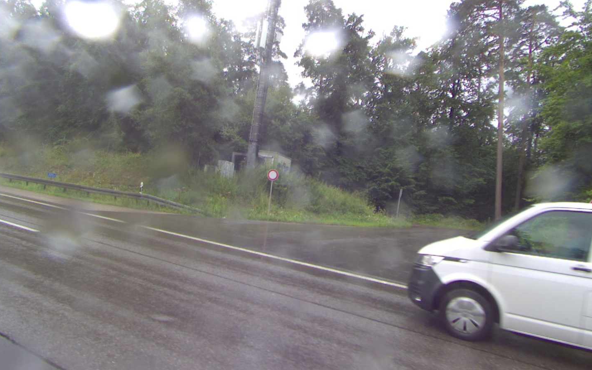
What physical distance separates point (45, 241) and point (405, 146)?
149 feet

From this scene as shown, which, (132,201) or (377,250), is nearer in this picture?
(377,250)

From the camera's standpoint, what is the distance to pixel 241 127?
4096cm

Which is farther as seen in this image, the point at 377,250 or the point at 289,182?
the point at 289,182

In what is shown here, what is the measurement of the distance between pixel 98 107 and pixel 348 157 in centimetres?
2804

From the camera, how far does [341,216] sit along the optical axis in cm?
2839

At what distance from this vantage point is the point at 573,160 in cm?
1875

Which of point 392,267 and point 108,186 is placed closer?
point 392,267

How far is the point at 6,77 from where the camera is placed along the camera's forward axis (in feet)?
125

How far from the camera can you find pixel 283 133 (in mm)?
38972

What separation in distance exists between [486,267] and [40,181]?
25554 millimetres

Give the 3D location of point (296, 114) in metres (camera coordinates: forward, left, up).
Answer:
(42.75, -0.03, 7.09)

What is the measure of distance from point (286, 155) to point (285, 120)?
3.49m

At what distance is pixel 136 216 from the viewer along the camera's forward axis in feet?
67.5

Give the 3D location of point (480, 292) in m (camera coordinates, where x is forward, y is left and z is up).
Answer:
(5.52, -2.43, -1.37)

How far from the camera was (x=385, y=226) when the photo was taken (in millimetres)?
27847

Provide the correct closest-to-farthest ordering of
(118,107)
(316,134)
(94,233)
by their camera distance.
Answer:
(94,233) → (118,107) → (316,134)

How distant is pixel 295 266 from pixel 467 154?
4532 centimetres

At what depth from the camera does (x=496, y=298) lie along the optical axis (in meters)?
5.27

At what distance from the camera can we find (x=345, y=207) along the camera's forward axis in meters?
29.5

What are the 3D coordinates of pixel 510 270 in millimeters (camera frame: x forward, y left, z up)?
(5260, -2679, -1036)

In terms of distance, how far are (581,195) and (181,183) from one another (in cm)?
1983

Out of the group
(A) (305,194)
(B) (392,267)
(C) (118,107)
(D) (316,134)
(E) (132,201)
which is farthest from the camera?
(D) (316,134)
